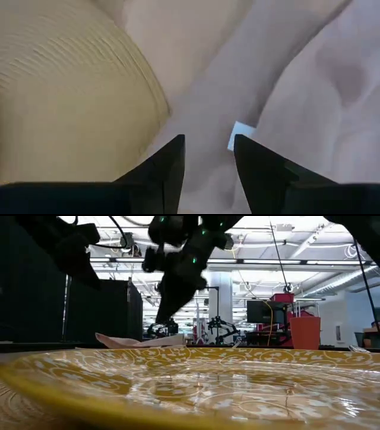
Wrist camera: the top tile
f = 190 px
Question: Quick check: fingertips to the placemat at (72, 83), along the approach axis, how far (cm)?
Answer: around 7.0 centimeters

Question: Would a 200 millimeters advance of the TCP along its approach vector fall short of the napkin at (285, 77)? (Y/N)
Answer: N

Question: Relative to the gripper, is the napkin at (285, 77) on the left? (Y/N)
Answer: N

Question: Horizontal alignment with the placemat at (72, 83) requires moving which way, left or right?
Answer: left

